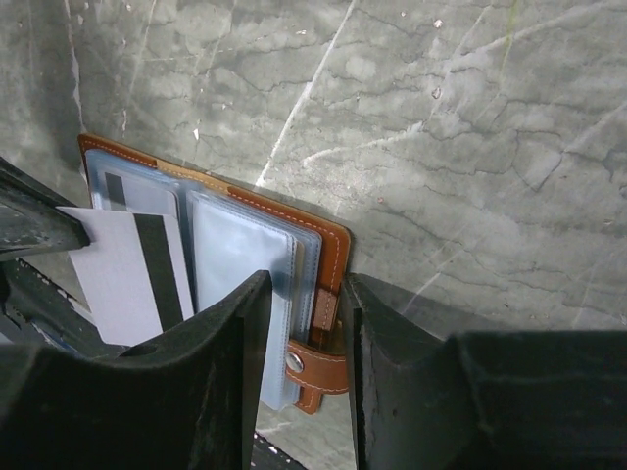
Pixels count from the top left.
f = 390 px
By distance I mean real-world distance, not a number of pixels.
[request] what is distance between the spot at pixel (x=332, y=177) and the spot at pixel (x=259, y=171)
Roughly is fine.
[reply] Roughly 3cm.
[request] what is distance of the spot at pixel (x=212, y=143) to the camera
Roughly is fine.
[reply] Roughly 16cm.
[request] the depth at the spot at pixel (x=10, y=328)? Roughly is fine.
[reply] Roughly 38cm.
